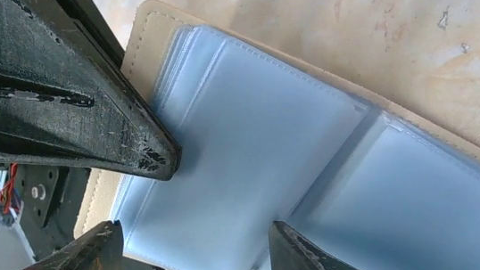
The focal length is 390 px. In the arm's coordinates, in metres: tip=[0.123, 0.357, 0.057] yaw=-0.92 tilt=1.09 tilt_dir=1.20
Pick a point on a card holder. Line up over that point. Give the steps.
Card holder: at (299, 156)
Going straight down, the gripper lands at: (196, 229)
Offset right in the image ≈ 0.035 m
Offset up in the image ≈ 0.028 m
Image right, in the arm's axes = (cos(yaw), sin(yaw)) = (cos(-0.92), sin(-0.92)) = (0.606, -0.796)
Image up, in the arm's axes = (-sin(yaw), cos(yaw)) = (0.796, 0.606)
Move = offset right · image right + offset up · image up = 0.035 · (0.606, -0.796) + 0.028 · (0.796, 0.606) = (0.043, -0.011) m
Goal = tip + move = (0.123, 0.357) + (0.043, -0.011) = (0.166, 0.346) m
Length of the move = √(0.043² + (-0.011)²) = 0.044 m
Lined up before moving (within 0.02 m)? 0.044 ≥ 0.02, so no
